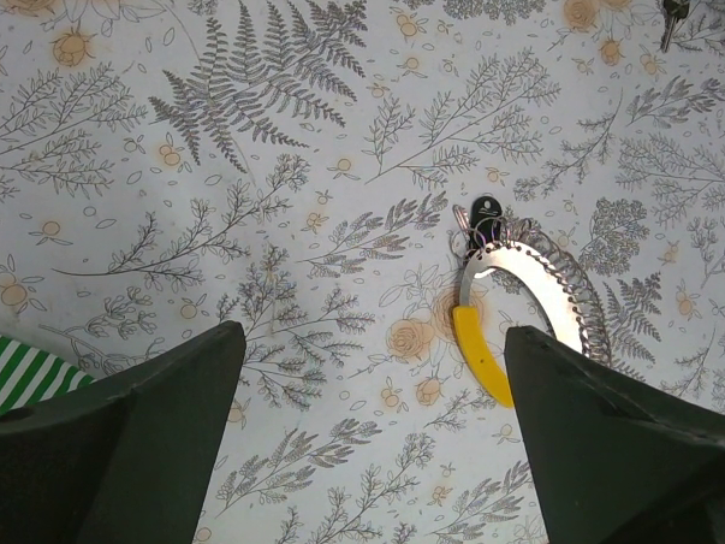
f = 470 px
Operator: distance gripper fingertips→the striped cloth at 33,374? Tell me briefly.
Robot: 218 millimeters from the fingertips.
